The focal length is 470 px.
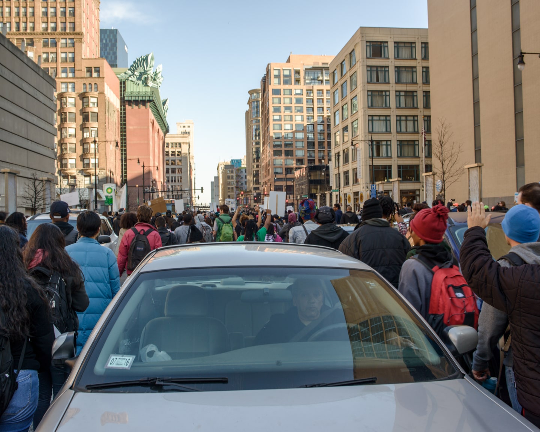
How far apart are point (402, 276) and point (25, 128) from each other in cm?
4105

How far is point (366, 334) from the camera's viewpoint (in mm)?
2596

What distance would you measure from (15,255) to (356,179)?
60.6m

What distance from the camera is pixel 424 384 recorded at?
218 centimetres

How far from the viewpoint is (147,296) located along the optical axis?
2.65 meters

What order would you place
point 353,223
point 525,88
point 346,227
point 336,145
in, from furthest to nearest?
point 336,145 > point 525,88 > point 353,223 > point 346,227

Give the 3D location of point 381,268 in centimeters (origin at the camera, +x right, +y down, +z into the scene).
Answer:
(118, 55, 494)

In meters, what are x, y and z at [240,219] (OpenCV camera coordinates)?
(-0.99, 0.11, 15.70)

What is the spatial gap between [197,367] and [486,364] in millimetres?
2107

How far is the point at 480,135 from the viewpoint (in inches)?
1534

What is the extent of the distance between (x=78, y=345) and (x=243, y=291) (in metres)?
2.96

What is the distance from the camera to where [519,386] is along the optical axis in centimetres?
263

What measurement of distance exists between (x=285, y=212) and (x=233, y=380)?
22.1 meters

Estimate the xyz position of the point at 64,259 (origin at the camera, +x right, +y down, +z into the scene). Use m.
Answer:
(-1.76, 0.37, 4.01)

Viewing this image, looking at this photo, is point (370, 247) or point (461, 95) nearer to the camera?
point (370, 247)

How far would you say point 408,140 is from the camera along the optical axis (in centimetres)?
6041

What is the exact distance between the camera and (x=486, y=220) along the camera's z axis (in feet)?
10.2

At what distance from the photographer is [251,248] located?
329 centimetres

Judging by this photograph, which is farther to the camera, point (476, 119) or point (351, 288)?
point (476, 119)

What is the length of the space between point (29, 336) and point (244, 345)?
1.52 meters

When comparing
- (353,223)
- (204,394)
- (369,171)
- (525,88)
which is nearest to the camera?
(204,394)

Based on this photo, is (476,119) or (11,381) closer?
(11,381)

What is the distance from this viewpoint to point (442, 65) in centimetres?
4434
